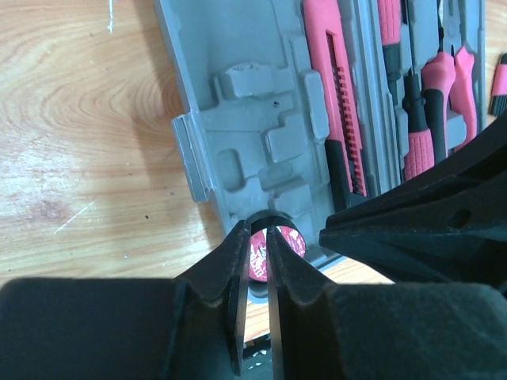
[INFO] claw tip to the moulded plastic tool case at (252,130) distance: 65 mm
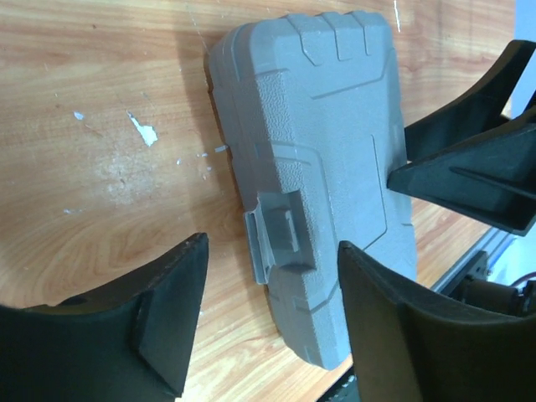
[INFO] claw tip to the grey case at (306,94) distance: 72 mm
